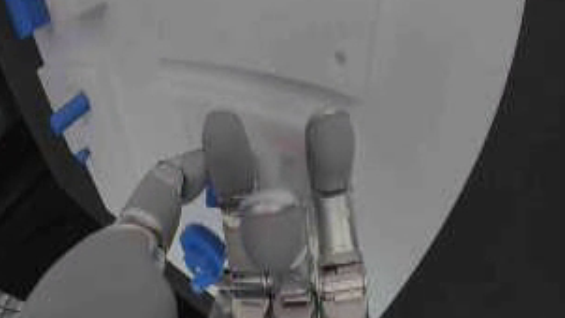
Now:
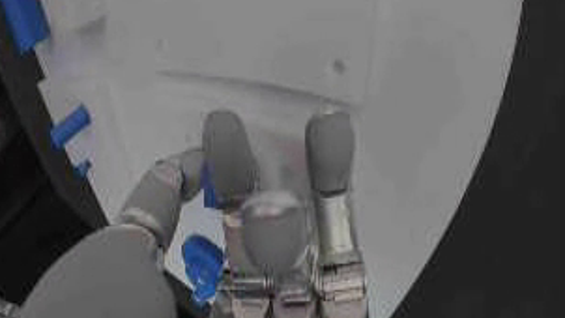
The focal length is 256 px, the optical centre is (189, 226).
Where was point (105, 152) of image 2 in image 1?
[105, 140]
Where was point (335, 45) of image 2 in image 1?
[338, 38]
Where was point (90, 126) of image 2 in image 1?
[90, 113]
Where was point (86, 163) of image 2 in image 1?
[86, 151]
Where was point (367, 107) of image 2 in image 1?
[368, 100]
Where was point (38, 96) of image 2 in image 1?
[37, 82]
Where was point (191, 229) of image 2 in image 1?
[190, 219]
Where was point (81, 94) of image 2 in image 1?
[81, 81]
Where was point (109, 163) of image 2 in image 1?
[109, 152]
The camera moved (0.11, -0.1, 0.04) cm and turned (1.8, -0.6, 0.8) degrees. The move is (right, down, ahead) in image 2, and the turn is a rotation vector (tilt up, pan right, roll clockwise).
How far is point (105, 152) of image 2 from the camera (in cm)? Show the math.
Same point in image 1: (105, 140)
Lens distortion: too large to triangulate
Depth ≈ 24.5 cm
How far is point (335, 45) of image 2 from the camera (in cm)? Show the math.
Same point in image 1: (338, 38)
Lens distortion: too large to triangulate
Depth ≈ 7.0 cm
